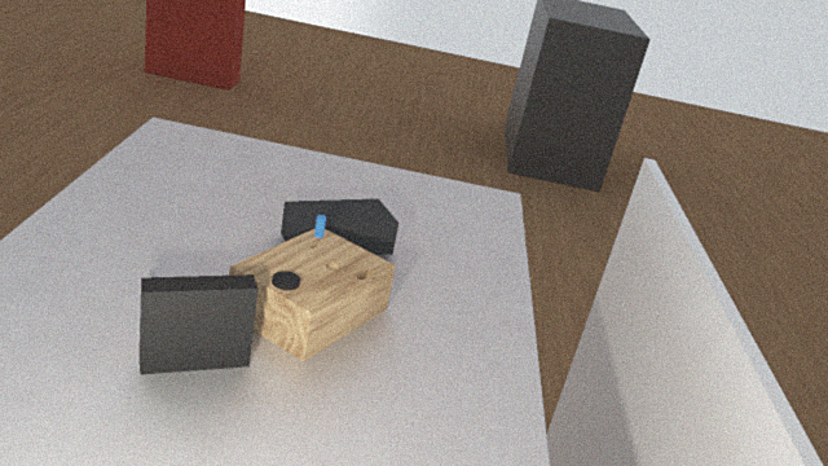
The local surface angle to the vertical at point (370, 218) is 88°.
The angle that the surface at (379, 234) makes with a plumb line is 0°.
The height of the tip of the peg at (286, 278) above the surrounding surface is 6 mm.
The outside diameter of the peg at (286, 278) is 33 mm.
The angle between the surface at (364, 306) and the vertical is 0°.
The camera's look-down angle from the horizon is 27°.
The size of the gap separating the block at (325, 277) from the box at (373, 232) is 24 mm.
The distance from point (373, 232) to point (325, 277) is 203 mm.
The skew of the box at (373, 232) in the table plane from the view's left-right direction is 25°.
